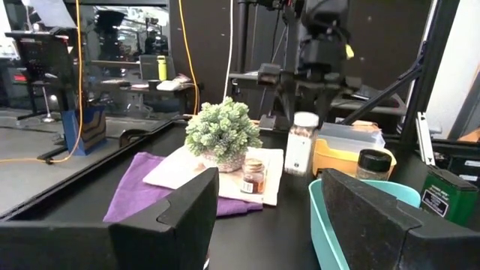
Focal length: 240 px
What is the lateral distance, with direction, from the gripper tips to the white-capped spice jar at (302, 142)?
right 9.3 centimetres
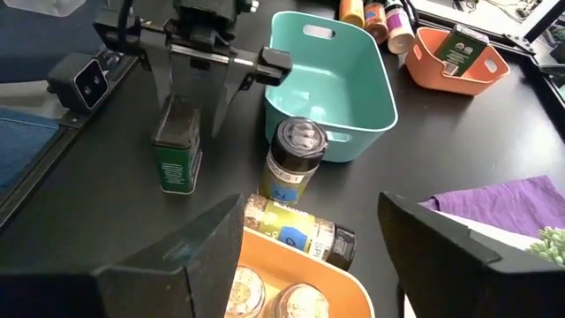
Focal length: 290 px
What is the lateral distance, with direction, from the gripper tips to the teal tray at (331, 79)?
right 6.6 centimetres
